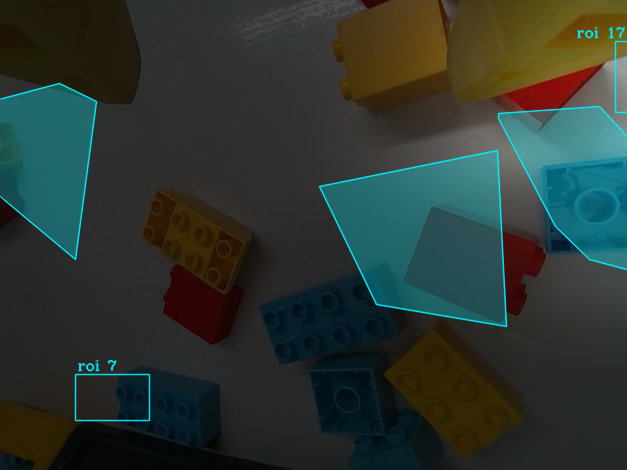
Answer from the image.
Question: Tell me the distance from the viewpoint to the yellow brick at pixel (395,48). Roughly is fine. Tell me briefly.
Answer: I'd estimate 16 cm.

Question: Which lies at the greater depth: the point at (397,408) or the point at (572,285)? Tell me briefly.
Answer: It would be the point at (397,408).

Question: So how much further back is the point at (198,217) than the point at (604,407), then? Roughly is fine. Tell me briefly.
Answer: It's 5 cm farther away.

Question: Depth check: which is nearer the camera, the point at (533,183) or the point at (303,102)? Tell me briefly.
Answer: That's the point at (533,183).

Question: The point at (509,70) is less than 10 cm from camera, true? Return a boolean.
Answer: true

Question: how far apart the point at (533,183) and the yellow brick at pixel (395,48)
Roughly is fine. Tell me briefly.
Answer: Just about 8 cm.

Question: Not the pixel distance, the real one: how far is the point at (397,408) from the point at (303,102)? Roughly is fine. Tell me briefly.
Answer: Close to 16 cm.

